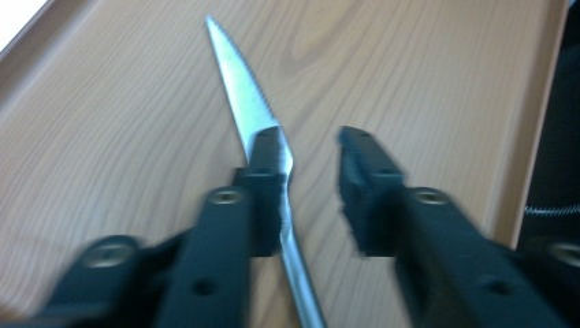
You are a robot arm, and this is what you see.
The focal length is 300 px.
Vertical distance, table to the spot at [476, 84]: 0 centimetres
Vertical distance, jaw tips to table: 5 centimetres
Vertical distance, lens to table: 15 centimetres
